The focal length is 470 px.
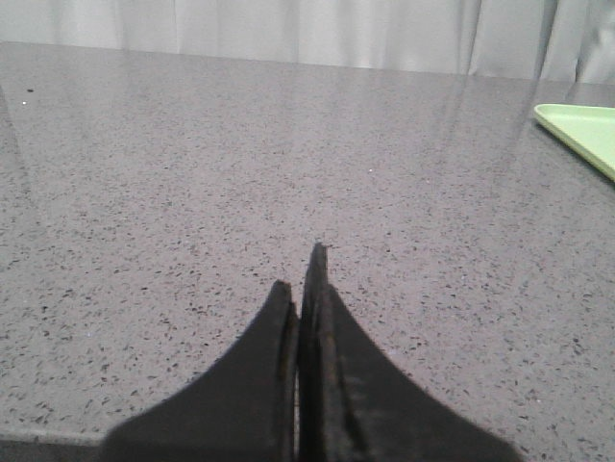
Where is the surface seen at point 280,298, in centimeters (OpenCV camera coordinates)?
(-0.7, 2.1, 11.2)

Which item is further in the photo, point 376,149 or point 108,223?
point 376,149

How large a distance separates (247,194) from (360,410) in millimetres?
267

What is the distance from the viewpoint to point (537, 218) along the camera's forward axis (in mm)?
320

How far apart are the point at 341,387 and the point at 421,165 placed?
339 mm

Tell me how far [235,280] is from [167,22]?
0.590 meters

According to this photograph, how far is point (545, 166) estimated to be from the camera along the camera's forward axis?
405 millimetres

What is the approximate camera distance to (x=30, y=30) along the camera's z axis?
721 mm

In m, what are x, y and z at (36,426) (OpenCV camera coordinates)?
(-0.093, 0.074, 0.163)

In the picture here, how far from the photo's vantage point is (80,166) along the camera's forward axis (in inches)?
13.68

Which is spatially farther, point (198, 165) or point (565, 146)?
point (565, 146)

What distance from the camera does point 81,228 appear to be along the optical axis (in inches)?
10.79

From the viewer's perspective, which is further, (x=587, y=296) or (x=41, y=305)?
(x=587, y=296)

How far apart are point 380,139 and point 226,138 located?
0.143 meters

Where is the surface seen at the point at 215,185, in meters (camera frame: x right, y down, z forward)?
(-0.066, -0.017, 0.336)

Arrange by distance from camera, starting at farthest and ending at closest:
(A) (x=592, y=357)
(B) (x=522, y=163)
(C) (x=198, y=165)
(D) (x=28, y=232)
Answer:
(B) (x=522, y=163) > (C) (x=198, y=165) > (D) (x=28, y=232) > (A) (x=592, y=357)

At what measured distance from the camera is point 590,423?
0.585 feet

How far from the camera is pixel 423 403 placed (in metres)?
0.069

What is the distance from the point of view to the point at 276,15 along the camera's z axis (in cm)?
70.1

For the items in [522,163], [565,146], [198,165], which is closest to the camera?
[198,165]

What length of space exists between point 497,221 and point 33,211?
29.3 cm

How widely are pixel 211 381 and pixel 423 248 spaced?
22.2 cm

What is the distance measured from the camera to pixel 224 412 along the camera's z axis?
6.4 centimetres
